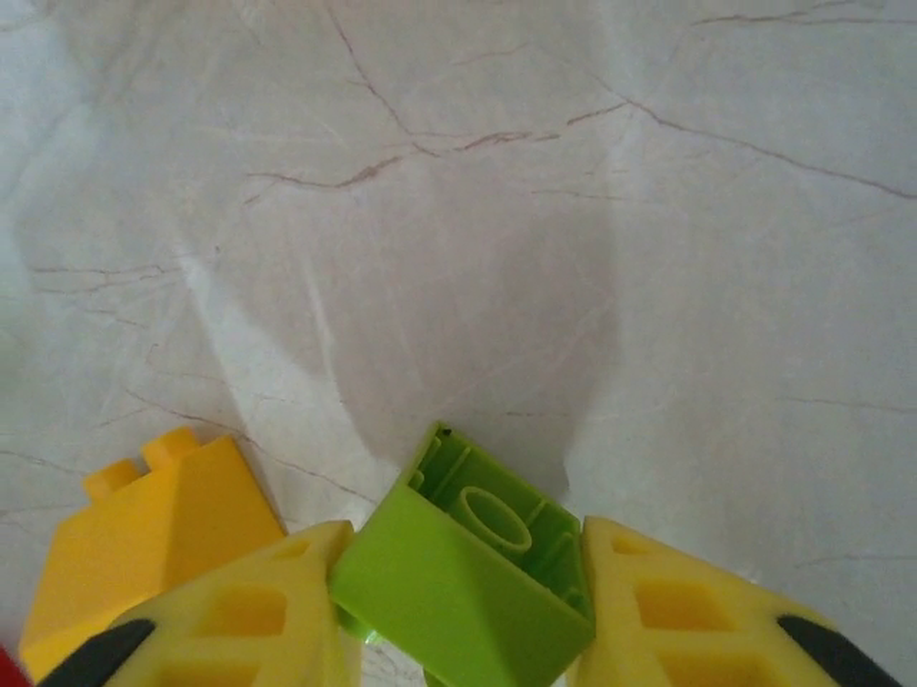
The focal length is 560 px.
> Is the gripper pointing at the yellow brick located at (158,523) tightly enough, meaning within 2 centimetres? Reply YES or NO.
NO
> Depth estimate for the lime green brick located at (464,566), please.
6.9 centimetres
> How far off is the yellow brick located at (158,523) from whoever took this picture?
9.0 centimetres
